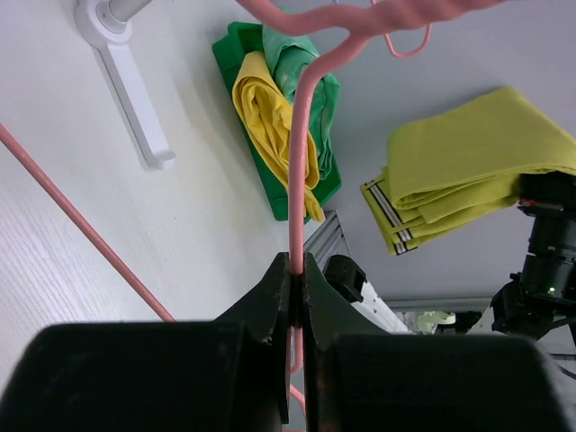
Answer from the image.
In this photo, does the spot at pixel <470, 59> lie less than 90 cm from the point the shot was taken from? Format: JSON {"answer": true}
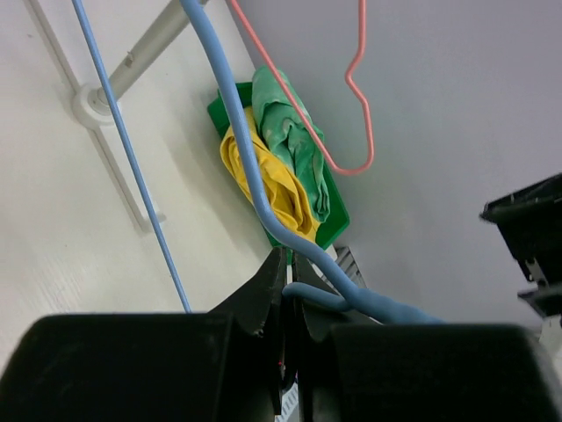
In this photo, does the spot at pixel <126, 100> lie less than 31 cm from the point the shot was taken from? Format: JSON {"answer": false}
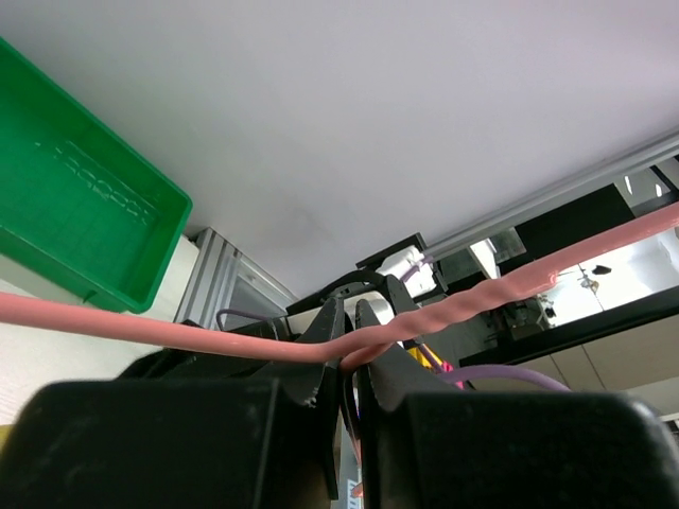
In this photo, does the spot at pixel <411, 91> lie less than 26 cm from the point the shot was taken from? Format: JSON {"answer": false}
